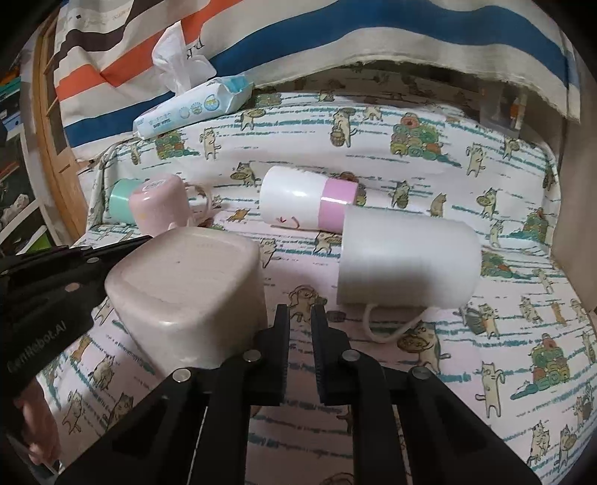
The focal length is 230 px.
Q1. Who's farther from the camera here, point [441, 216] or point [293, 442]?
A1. point [441, 216]

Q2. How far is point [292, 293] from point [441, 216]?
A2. 26.5 centimeters

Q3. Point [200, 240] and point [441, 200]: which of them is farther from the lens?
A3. point [441, 200]

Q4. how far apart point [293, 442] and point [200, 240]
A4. 13.2 centimeters

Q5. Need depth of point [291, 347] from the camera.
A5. 16.6 centimeters

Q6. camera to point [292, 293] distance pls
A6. 21.1 centimeters

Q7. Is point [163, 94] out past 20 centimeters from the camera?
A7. yes

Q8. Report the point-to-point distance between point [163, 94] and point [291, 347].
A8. 51.1 centimeters

